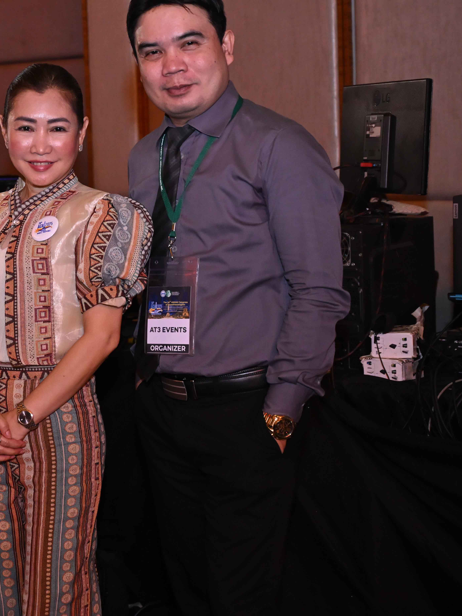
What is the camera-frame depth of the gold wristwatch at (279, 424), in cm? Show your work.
Edges: (265, 423), (295, 423)
Physical span across the line of sight ~ 5.2 cm
Span in the image = 295 - 265 = 30 px
Focal length ~ 1450 px
Depth = focal length * physical span / span in the image = 1450 * 5.2 / 30 = 251.3 cm
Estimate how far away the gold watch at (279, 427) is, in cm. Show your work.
Edges: (266, 424), (295, 424)
Physical span across the line of sight ~ 5.1 cm
Span in the image = 295 - 266 = 29 px
Depth = focal length * physical span / span in the image = 1450 * 5.1 / 29 = 255.0 cm
